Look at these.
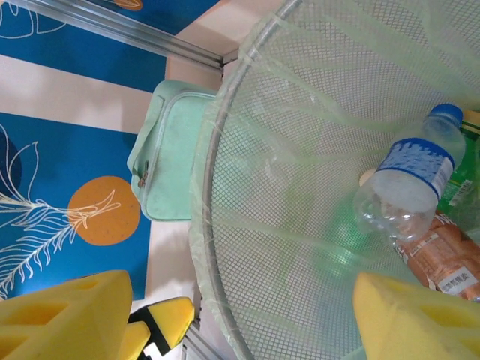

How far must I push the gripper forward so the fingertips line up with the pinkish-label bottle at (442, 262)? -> 0.121m
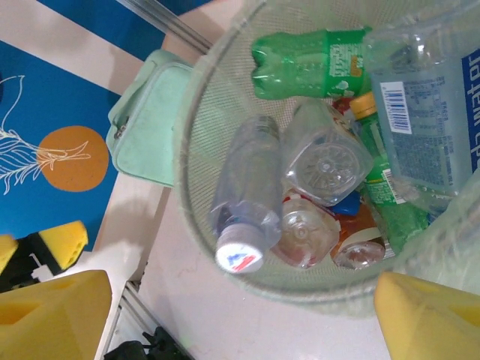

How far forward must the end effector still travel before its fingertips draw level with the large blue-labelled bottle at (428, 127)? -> 0.092m
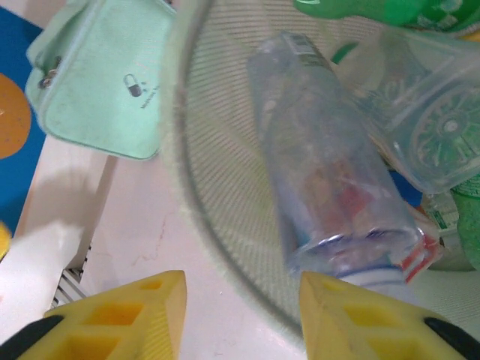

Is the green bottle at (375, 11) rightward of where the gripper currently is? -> Yes
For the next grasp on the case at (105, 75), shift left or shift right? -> Left
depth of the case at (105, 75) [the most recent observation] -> 0.425m
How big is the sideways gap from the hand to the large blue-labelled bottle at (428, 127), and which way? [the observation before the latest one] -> Right 0.104m
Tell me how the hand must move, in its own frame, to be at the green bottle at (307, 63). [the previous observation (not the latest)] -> Right 0.056m, up 0.048m, forward 0.203m
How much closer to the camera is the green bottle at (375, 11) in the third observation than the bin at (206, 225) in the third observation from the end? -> 0.085m
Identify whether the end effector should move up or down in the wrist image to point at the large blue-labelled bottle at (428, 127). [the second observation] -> Up
